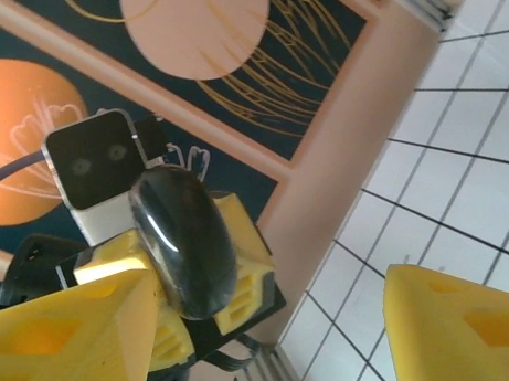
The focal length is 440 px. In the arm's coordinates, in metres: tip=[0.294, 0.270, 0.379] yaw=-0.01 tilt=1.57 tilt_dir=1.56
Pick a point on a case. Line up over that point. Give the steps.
Case: pixel (183, 240)
Going straight down, the gripper lands: right of the picture
Gap right in the picture ≈ -0.018 m
Gap up in the picture ≈ 0.024 m
Picture right, in the arm's axes = (cos(yaw), sin(yaw)) = (cos(-0.01), sin(-0.01)) = (1.000, -0.010)
Picture up, in the arm's axes = (-sin(yaw), cos(yaw)) = (0.010, 1.000)
Move = gap right · picture right + gap up · picture up = -0.018 · (1.000, -0.010) + 0.024 · (0.010, 1.000) = (-0.018, 0.024) m
New position = tip + move = (0.294, 0.270) + (-0.018, 0.024) = (0.276, 0.294) m
Distance to move = √((-0.018)² + 0.024²) = 0.030 m
Lined up to begin with (within 0.02 m)? 0.030 ≥ 0.02, so no
